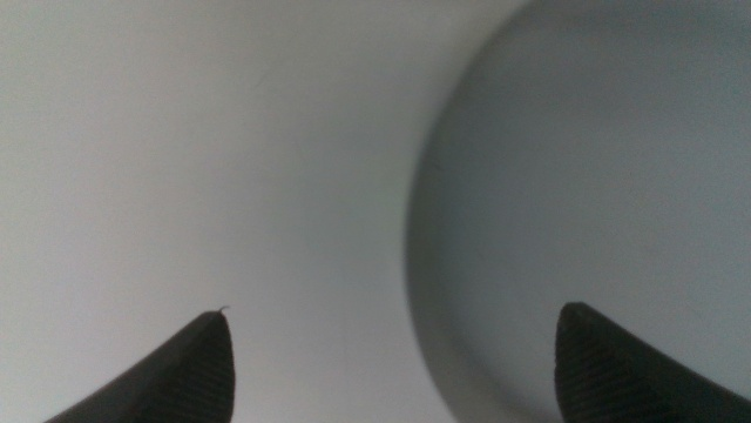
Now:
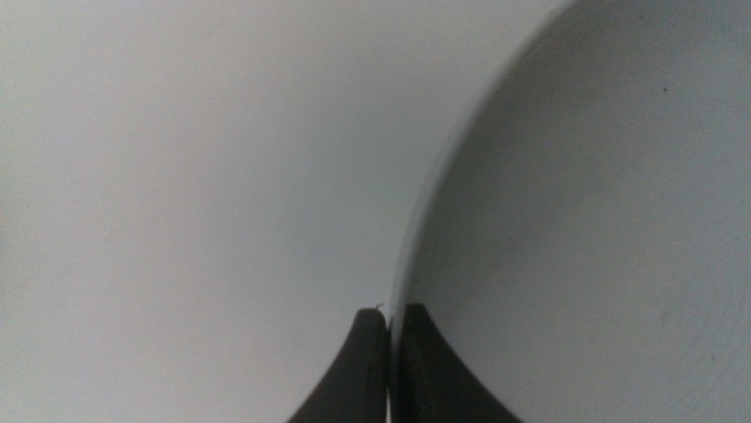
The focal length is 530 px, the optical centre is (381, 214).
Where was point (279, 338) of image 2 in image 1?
out of view
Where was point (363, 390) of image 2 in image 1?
on the gripper
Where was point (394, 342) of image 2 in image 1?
on the gripper
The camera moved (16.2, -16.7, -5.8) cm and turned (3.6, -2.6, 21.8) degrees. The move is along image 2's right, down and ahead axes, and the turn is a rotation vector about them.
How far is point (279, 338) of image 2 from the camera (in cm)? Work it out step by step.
Same point in image 1: out of view, so can't triangulate
Estimated depth ≈ 24.3 cm
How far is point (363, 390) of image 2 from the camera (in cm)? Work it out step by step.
Same point in image 1: it moves with the camera, so can't triangulate
Estimated depth ≈ 8.2 cm
